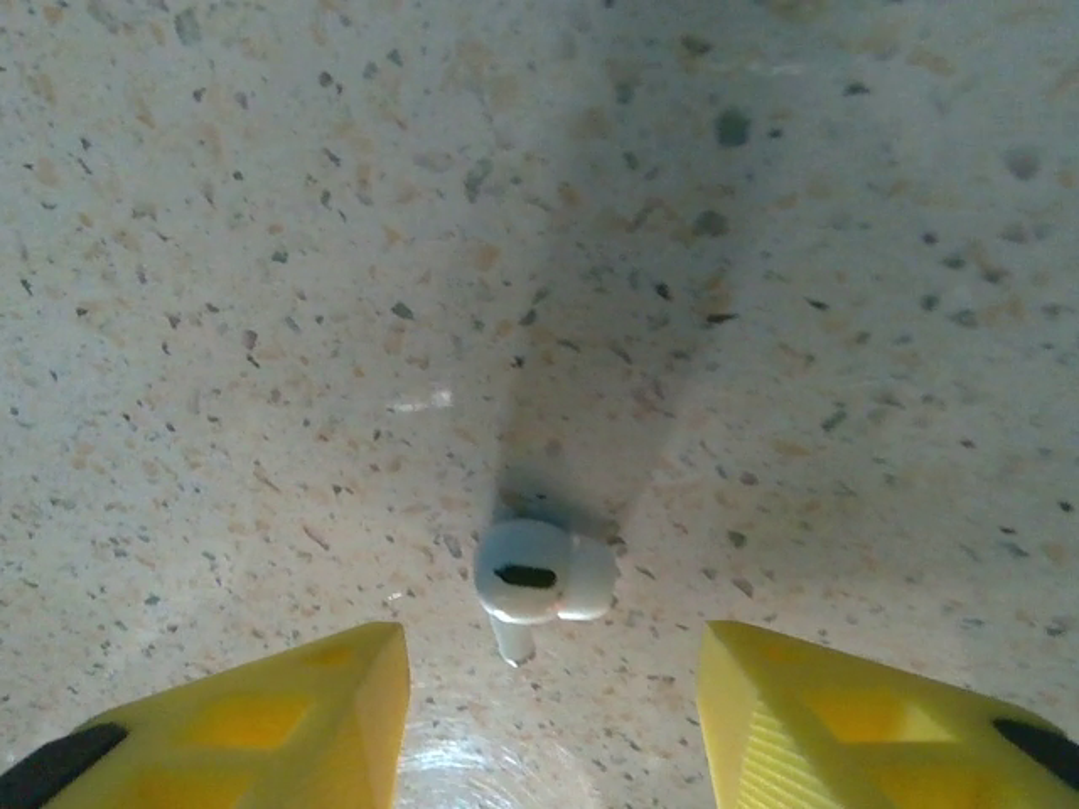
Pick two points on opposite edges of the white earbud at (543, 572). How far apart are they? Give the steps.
True size: about 1.9 cm
Opposite edges: (486, 608), (595, 541)
Apparent size = sqrt((595 - 486)^2 + (608 - 541)^2) = 128 px
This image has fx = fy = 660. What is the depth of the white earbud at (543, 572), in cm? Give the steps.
Distance from the camera = focal length * true size / apparent size = 660 * 1.9 / 128 = 9.8 cm
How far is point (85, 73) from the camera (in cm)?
8.0
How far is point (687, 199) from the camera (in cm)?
7.2
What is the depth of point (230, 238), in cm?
8.8
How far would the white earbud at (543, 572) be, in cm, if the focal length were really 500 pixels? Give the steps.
Distance from the camera = focal length * true size / apparent size = 500 * 1.9 / 128 = 7.4 cm
